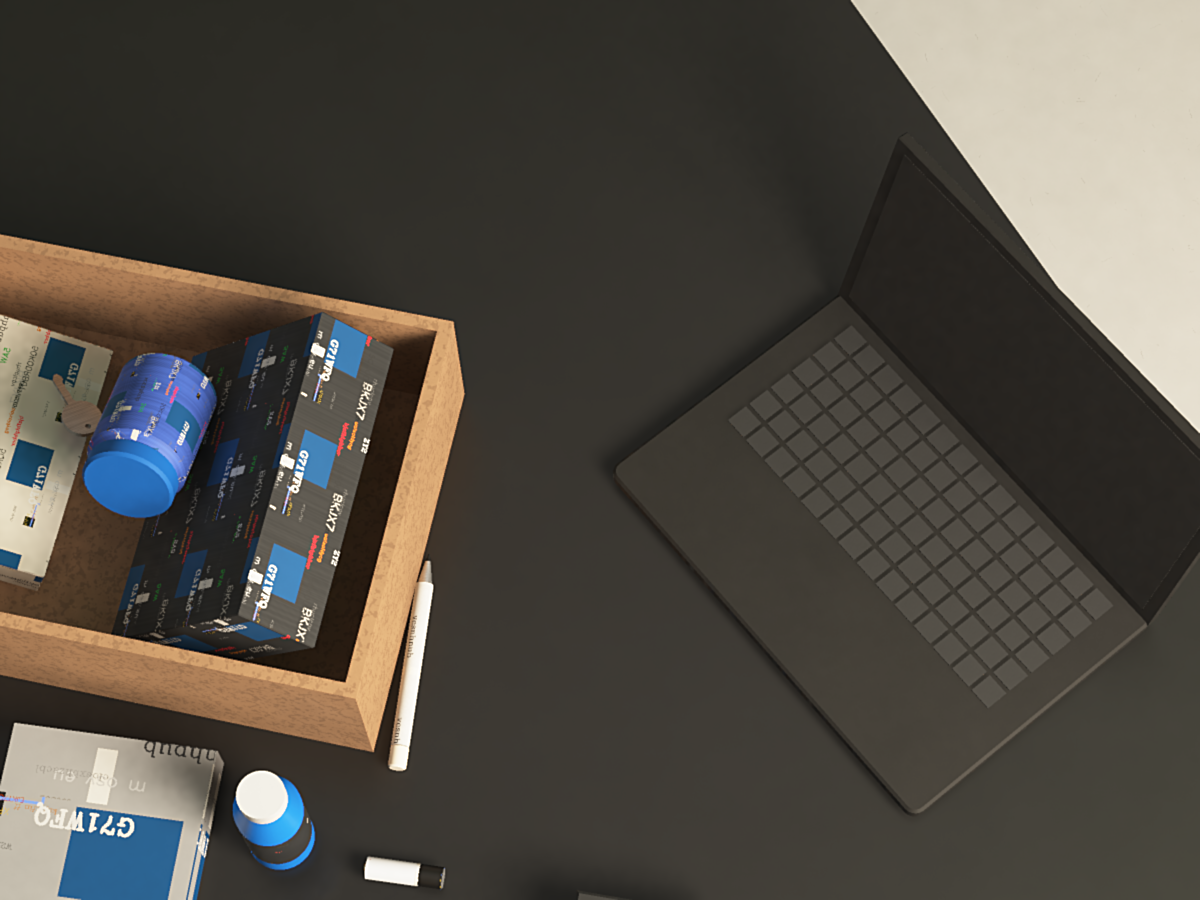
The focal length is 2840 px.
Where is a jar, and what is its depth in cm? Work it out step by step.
Position in the image: (148, 435)
Endpoints: (115, 511), (182, 359)
Apparent span = √((182 − 115)² + (511 − 359)²) = 166 px
Physical span ≈ 10.7 cm
Depth = focal length × physical span / apparent span = 2840 × 10.7 / 166 = 183.1 cm
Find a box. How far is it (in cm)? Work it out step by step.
Position in the image: (261, 496)
Endpoints: (209, 654), (298, 320)
Apparent span = √((298 − 209)² + (654 − 320)²) = 346 px
Physical span ≈ 22.1 cm
Depth = focal length × physical span / apparent span = 2840 × 22.1 / 346 = 181.4 cm
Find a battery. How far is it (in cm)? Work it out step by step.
Position in the image: (404, 872)
Endpoints: (364, 867), (443, 878)
Apparent span = √((443 − 364)² + (878 − 867)²) = 80 px
Physical span ≈ 5.1 cm
Depth = focal length × physical span / apparent span = 2840 × 5.1 / 80 = 181.0 cm
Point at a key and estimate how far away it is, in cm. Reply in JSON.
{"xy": [77, 412], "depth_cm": 189.2}
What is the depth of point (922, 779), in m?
1.832
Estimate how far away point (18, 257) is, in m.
1.875
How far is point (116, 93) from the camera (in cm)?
204.3
